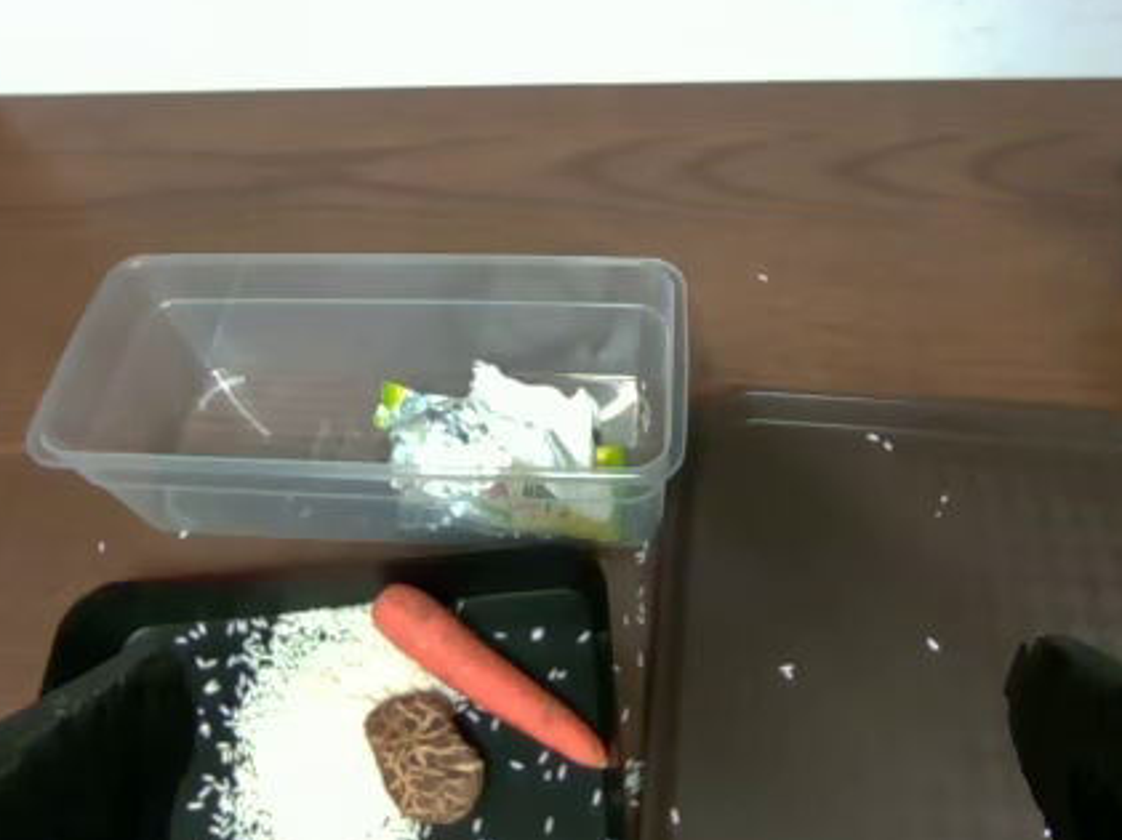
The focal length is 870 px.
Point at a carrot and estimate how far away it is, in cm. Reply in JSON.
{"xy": [417, 622], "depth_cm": 42.3}
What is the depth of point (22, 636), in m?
0.462
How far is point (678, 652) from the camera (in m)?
0.435
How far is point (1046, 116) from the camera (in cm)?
64.9
